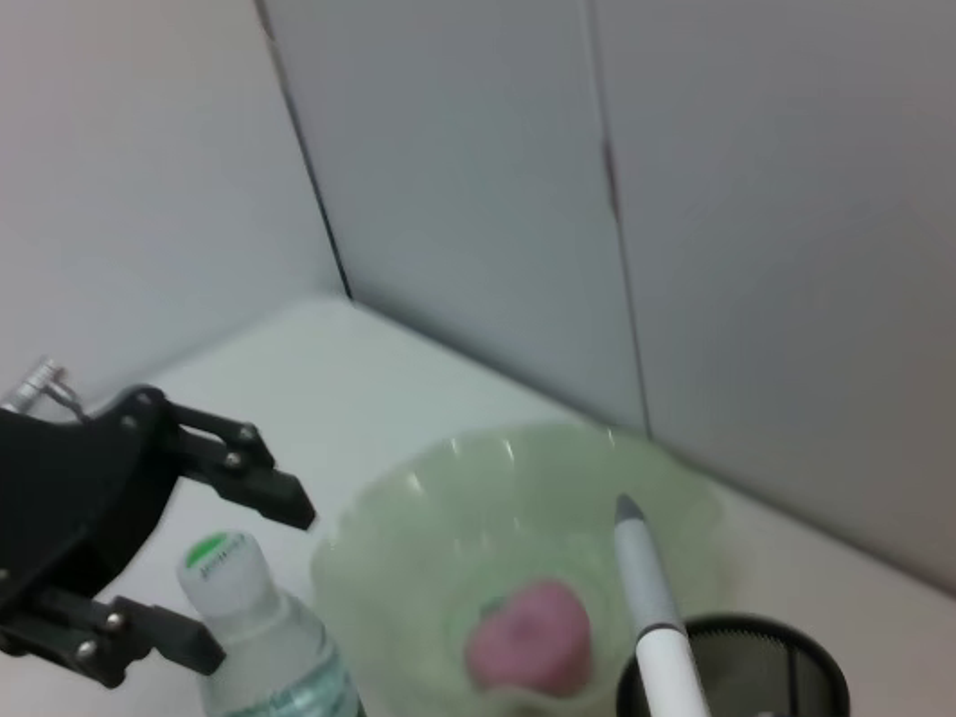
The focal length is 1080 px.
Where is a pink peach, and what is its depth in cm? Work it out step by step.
Pixel: (527, 635)
Edge pixels: (468, 638), (592, 638)
Size in the image = 592 − 468 = 124 px
True size ≈ 6.1 cm
Distance from the camera = focal length × true size / size in the image = 1080 × 6.1 / 124 = 53.1 cm
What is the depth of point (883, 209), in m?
0.464
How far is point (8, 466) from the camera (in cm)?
38.7
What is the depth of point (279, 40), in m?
0.877
